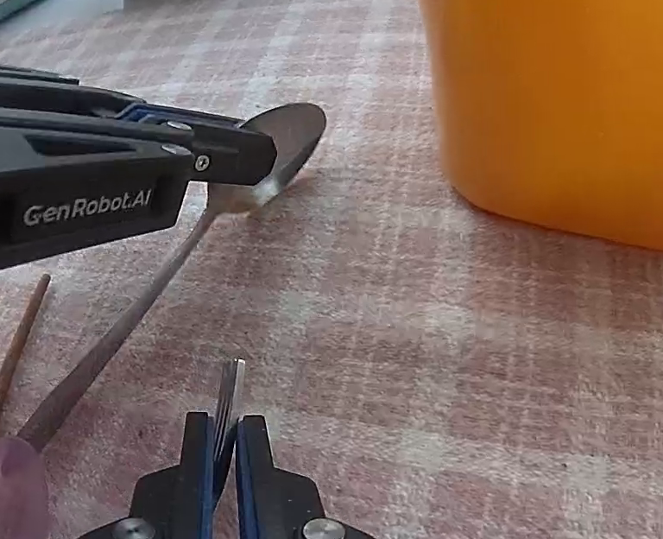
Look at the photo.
What's the distance between the point at <481, 335> and the point at <78, 511> (cm)? Format: JSON
=> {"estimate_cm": 13.1}
I want to know how far the point at <78, 511> is from the camera. Measure in cm. Format: JSON
=> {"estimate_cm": 13.4}
the depth at the point at <574, 6> (cm)? Format: JSON
=> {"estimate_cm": 10.0}
What's the distance to the point at <421, 289> from the camera position (cm)? Format: JSON
=> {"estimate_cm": 16.5}
Quick one: the point at <481, 335> or the point at <74, 311>, which is farther out from the camera? Format: JSON
=> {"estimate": "point at <74, 311>"}
